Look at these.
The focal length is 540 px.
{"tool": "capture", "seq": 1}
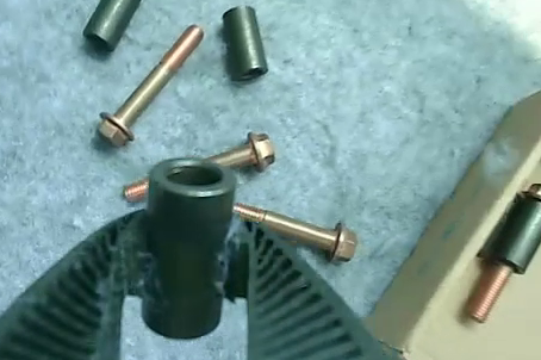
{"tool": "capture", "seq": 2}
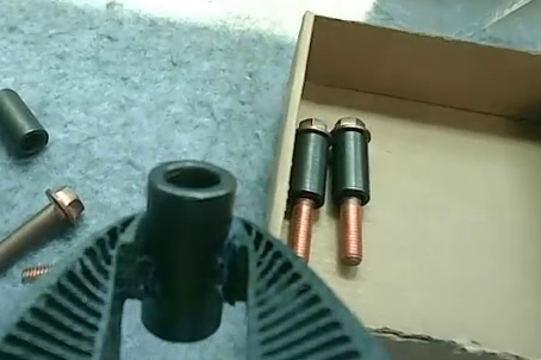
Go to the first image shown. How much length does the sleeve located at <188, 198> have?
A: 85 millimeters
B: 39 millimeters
B
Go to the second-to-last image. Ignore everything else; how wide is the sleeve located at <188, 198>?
16 millimeters
